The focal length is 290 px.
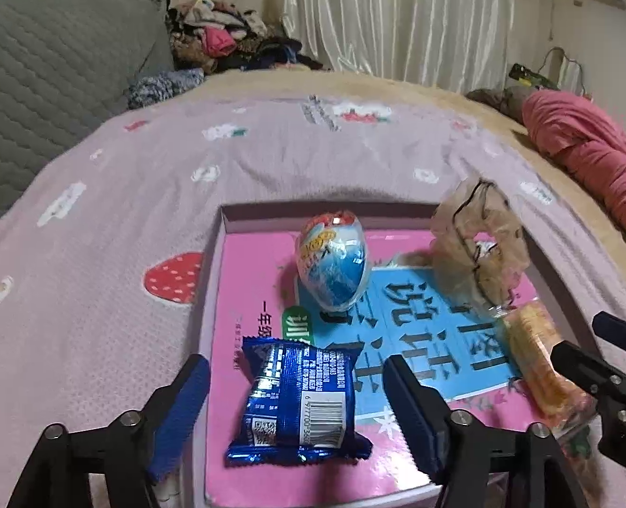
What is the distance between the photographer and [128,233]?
0.244m

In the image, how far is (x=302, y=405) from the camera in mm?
127

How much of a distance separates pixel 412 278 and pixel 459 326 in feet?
0.181

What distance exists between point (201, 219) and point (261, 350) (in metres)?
0.159

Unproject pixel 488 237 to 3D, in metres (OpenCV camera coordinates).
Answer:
(0.154, -0.017, 0.224)

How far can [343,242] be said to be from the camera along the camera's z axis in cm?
17.8

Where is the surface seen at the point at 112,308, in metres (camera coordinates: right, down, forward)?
(-0.152, 0.038, 0.182)

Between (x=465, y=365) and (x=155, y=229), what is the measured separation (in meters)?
0.287

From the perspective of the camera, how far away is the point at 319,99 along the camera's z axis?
632 mm

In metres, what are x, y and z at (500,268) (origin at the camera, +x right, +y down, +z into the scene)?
(0.155, 0.008, 0.205)

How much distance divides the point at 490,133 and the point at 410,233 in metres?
0.594

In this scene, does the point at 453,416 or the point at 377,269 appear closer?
the point at 453,416

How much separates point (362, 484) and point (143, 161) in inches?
17.39

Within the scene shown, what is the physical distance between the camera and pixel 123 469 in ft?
0.148

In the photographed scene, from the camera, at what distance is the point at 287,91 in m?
0.760

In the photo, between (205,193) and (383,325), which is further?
(205,193)

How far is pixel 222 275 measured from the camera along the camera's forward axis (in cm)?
21.6

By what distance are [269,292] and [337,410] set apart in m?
0.106

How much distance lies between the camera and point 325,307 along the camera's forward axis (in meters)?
0.186

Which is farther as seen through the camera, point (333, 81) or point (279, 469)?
point (333, 81)

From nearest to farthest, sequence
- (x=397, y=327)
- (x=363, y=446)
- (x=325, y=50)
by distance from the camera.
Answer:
(x=363, y=446) → (x=397, y=327) → (x=325, y=50)

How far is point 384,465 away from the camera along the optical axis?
4.90 inches

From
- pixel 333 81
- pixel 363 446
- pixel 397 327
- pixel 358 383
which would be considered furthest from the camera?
pixel 333 81
